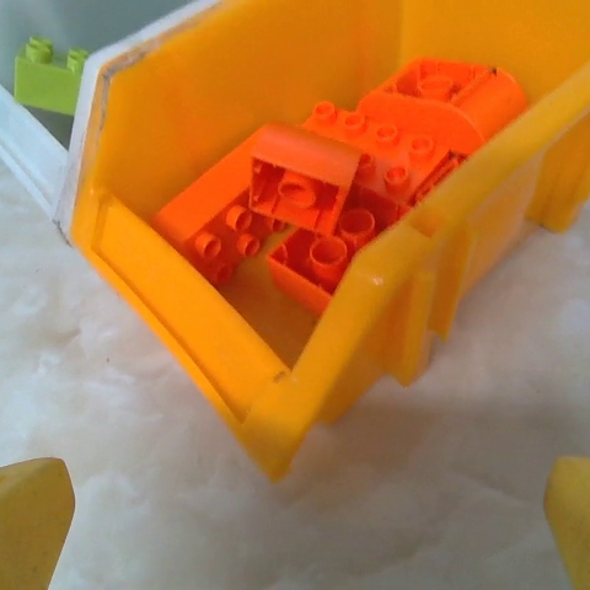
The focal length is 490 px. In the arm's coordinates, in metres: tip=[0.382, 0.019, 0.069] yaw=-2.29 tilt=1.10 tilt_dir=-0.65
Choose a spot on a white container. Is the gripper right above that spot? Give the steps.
White container: at (30, 138)
Going straight down, the gripper lands at: (337, 541)
Error right in the image ≈ -0.117 m
Error up in the image ≈ 0.147 m
Image right, in the arm's axes = (cos(yaw), sin(yaw)) = (cos(-2.29), sin(-2.29)) = (-0.659, -0.752)
Image up, in the arm's axes = (-sin(yaw), cos(yaw)) = (0.752, -0.659)
Move = error right × image right + error up × image up = -0.117 × (-0.659, -0.752) + 0.147 × (0.752, -0.659) = (0.188, -0.009) m
Target = tip + move = (0.382, 0.019) + (0.188, -0.009) = (0.570, 0.010) m
Distance to move = √(0.188² + (-0.009)²) = 0.188 m
Lined up (within 0.02 m)? 0.188 ≥ 0.02, so no
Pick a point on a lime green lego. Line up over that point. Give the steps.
Lime green lego: at (46, 74)
Going straight down, the gripper lands at: (337, 541)
Error right in the image ≈ -0.114 m
Error up in the image ≈ 0.179 m
Image right, in the arm's axes = (cos(yaw), sin(yaw)) = (cos(-2.29), sin(-2.29)) = (-0.659, -0.752)
Image up, in the arm's axes = (-sin(yaw), cos(yaw)) = (0.752, -0.659)
Move = error right × image right + error up × image up = -0.114 × (-0.659, -0.752) + 0.179 × (0.752, -0.659) = (0.210, -0.032) m
Target = tip + move = (0.382, 0.019) + (0.210, -0.032) = (0.592, -0.013) m
Distance to move = √(0.210² + (-0.032)²) = 0.212 m
Lined up already (within 0.02 m)? 0.212 ≥ 0.02, so no
